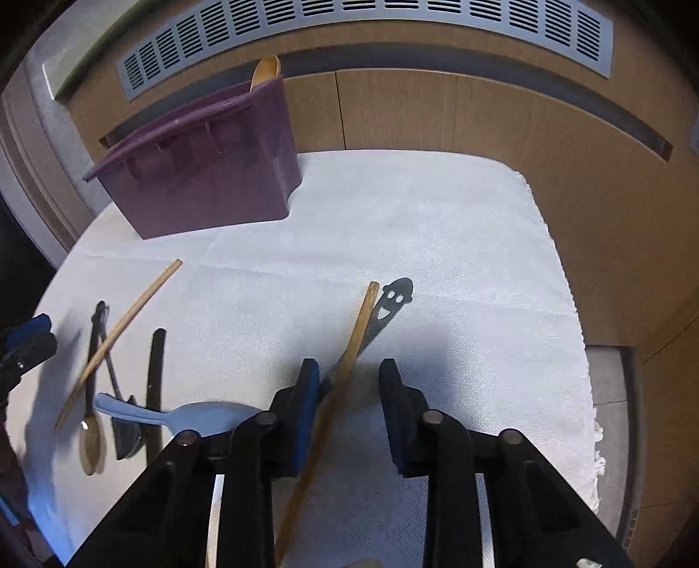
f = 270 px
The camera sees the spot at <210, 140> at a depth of 14 centimetres.
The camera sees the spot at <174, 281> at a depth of 18 centimetres.
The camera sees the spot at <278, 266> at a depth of 17 centimetres.
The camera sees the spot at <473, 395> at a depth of 11 centimetres.
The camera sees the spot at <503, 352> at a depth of 12 centimetres.
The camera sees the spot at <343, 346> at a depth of 14 centimetres.
